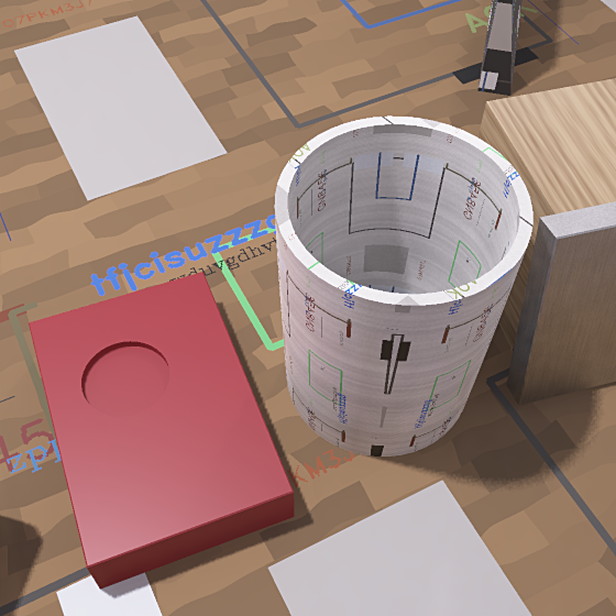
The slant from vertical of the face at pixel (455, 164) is 1 deg.
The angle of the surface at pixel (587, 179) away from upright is 90 deg.
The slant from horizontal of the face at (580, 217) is 10 deg.
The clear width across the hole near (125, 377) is 1.3 inches.
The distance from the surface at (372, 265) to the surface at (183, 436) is 4.1 inches.
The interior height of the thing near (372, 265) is 3.7 inches.
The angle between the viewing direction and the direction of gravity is 36 deg.
